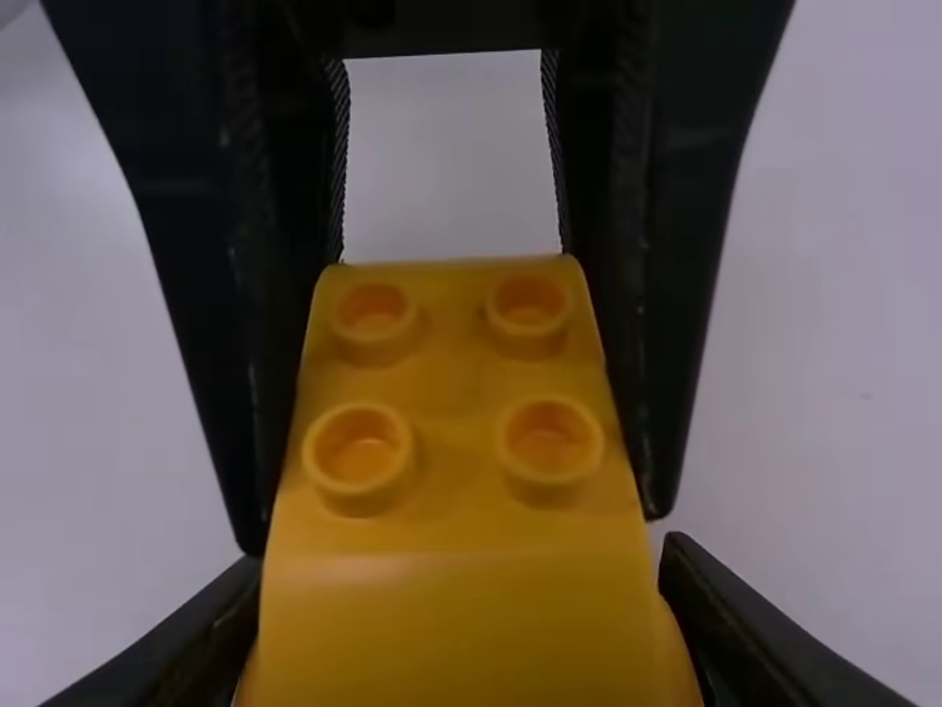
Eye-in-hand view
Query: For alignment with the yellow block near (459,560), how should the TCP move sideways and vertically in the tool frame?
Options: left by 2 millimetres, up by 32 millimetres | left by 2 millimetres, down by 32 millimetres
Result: left by 2 millimetres, up by 32 millimetres
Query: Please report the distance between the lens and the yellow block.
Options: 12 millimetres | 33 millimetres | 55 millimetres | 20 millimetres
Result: 55 millimetres
